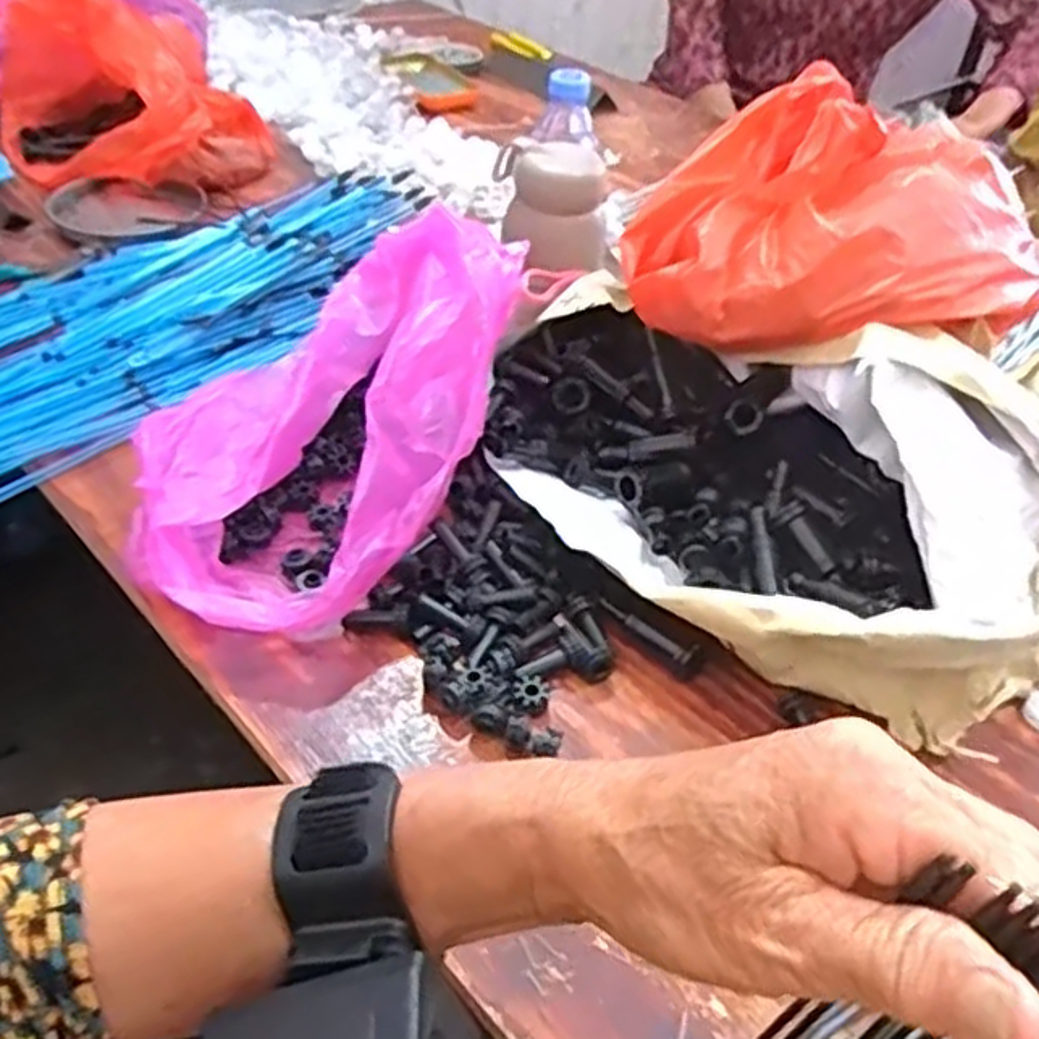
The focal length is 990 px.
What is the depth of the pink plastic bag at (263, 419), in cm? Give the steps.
Opposite edges: (498, 241), (172, 602)
Actual size ≈ 28.3 cm
Apparent size = sqrt((498 - 172)^2 + (602 - 241)^2) = 486 px
Distance = focal length * actual size / apparent size = 990 * 28.3 / 486 = 57.6 cm
